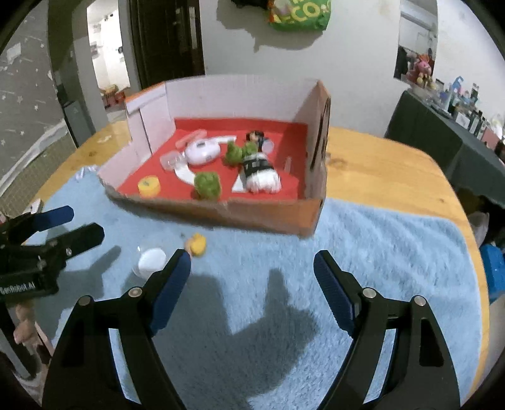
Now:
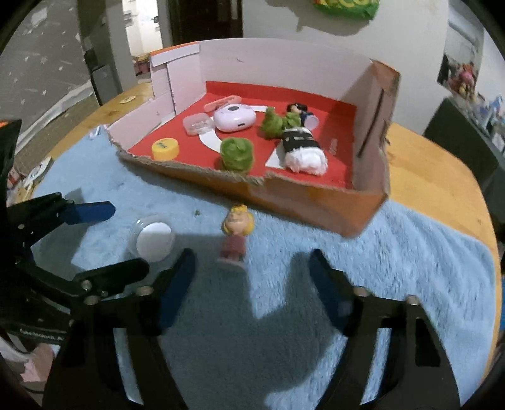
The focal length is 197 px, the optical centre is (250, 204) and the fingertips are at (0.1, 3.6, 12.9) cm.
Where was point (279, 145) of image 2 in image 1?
[241, 171]
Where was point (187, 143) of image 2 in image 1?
[166, 179]
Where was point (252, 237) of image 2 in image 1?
[228, 249]
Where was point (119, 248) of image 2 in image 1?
[124, 273]
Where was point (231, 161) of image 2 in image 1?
[204, 191]
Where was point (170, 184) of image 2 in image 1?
[157, 215]
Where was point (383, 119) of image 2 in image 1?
[323, 136]
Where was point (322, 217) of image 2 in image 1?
[280, 224]
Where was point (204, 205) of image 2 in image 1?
[187, 229]
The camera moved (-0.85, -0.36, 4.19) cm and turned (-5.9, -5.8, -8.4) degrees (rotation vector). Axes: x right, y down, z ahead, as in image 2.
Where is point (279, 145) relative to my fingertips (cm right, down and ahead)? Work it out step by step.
Same point in image 1: (241, 171)
Lens distortion: too large to triangulate
Estimated depth ≈ 20.7 cm
Right of the camera ≈ 3.1 cm
Down from the camera ≈ -6.5 cm
From the fingertips = (right, down, depth) - fingertips = (3.1, -6.5, 20.7) - (0.1, 3.6, 12.9) = (3.0, -10.1, 7.8) cm
Between the fingers? no
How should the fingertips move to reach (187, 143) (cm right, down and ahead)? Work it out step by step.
Same point in image 1: (166, 179)
Lens distortion: small
Corrected for the turn = (166, 179) rotated by (5.9, 5.8, 8.4) degrees = (193, 149)
Parallax in x = 193 - 187 = 6 px, too small to triangulate
Estimated depth ≈ 21.3 cm
Right of the camera ≈ -7.4 cm
Down from the camera ≈ -7.2 cm
From the fingertips = (right, down, depth) - fingertips = (-7.4, -7.2, 21.3) - (0.1, 3.6, 12.9) = (-7.5, -10.8, 8.4) cm
Between the fingers? no
